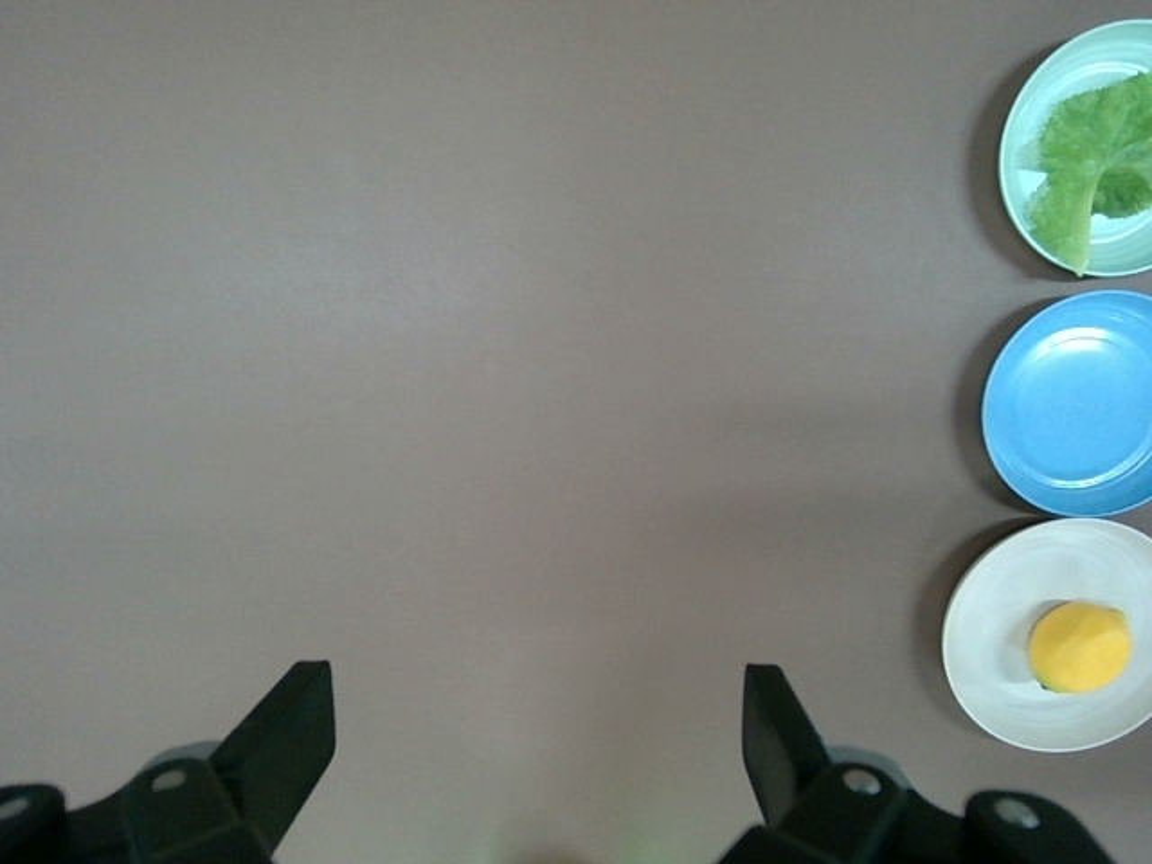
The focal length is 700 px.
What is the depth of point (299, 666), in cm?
14.6
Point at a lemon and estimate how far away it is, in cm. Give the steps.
Position in the image: (1082, 643)
Opposite edges: (1080, 602), (1080, 692)
Span in pixels = 692 − 602 = 90 px
Real span ≈ 7.8 cm
Distance = focal length × real span ÷ span in pixels = 700 × 7.8 ÷ 90 = 60.7 cm
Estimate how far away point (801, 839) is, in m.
0.086
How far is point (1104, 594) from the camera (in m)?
0.641
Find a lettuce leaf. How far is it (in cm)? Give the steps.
Position in the image: (1093, 144)
Opposite edges: (1089, 90), (1089, 252)
Span in pixels = 252 − 90 = 162 px
Real span ≈ 13.1 cm
Distance = focal length × real span ÷ span in pixels = 700 × 13.1 ÷ 162 = 56.6 cm
